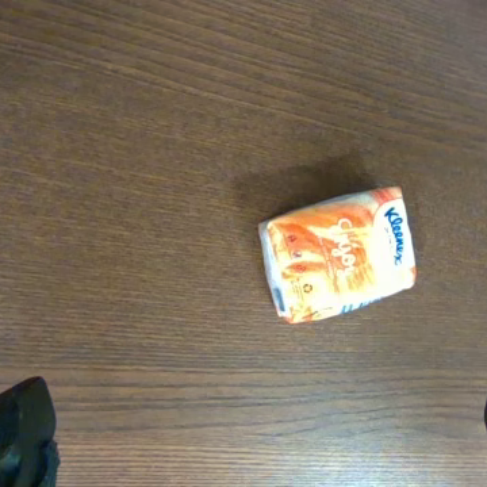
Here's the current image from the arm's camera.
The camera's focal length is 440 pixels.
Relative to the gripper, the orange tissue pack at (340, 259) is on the right.
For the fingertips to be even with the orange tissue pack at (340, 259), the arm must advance 0.120m.
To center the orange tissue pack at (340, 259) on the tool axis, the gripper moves 0.034m right and 0.029m down.
